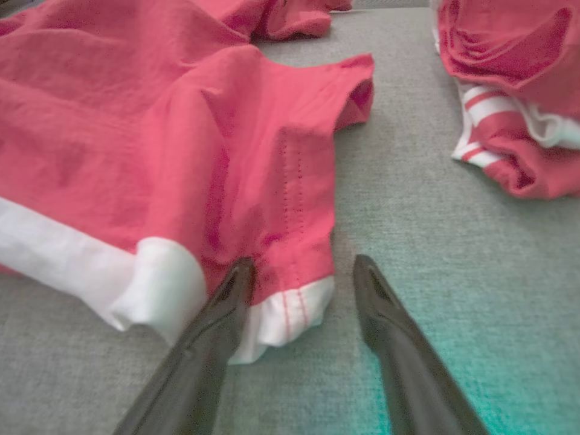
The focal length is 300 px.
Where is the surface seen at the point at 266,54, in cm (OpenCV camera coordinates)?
(-1.5, -10.6, 20.2)

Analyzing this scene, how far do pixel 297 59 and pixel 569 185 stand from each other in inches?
6.24

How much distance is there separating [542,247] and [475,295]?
33mm

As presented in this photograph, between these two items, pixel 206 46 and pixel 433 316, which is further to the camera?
pixel 206 46

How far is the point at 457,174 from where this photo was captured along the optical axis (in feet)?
0.40

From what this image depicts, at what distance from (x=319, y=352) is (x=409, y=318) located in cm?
2.8

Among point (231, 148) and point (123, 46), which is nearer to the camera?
point (231, 148)

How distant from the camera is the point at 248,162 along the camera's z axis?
119mm

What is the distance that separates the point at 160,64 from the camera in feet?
0.52

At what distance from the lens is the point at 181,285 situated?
8.6 cm

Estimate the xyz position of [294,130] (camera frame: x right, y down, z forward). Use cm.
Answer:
(0.2, -2.9, 10.4)

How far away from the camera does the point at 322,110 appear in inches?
4.57

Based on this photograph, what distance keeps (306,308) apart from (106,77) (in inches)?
5.96

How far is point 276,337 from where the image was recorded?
8.2 cm

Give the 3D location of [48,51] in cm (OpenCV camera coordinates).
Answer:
(-11.4, -7.9, 14.5)

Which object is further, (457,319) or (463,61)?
(463,61)

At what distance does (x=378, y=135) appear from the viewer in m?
0.14

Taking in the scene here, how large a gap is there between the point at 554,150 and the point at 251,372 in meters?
0.13

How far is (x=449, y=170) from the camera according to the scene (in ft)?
0.40

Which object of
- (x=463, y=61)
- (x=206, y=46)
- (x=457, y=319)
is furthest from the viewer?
(x=206, y=46)

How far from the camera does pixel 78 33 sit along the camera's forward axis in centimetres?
15.3

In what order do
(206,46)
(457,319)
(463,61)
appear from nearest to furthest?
(457,319) → (463,61) → (206,46)

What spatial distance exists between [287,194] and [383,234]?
0.04 metres
